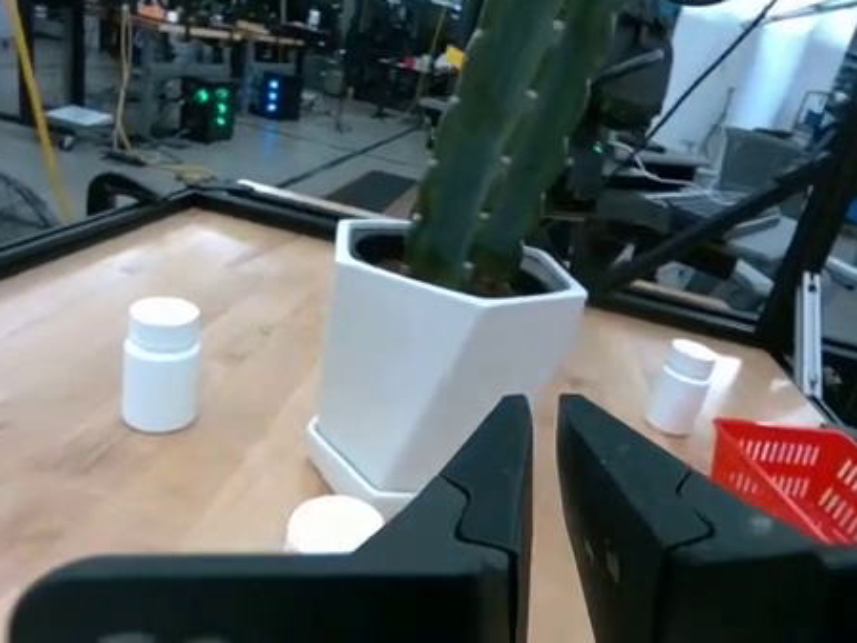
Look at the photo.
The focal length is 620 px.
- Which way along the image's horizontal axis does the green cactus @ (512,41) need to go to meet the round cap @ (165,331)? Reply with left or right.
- Left.
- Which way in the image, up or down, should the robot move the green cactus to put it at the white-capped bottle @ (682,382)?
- Down.
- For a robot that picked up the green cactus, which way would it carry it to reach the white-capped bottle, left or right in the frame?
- Right.
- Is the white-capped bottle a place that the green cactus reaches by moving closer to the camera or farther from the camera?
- Farther.
